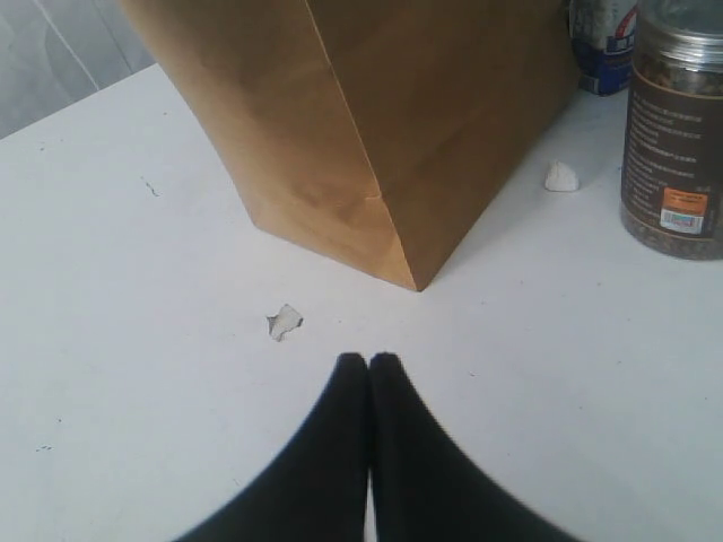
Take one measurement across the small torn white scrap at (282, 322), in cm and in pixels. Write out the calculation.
Physical span ≈ 2.0 cm
Edge pixels: (269, 333), (297, 311)
Apparent span = √((297 - 269)² + (333 - 311)²) = 36 px
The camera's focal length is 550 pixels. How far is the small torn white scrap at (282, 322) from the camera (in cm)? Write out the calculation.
Distance = focal length × physical span / apparent span = 550 × 2.0 / 36 = 30.6 cm
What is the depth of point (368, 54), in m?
0.225
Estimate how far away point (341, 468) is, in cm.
7.5
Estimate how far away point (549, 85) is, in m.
0.379
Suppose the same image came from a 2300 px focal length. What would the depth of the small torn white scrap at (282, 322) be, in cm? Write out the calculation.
Distance = focal length × physical span / apparent span = 2300 × 2.0 / 36 = 127.8 cm
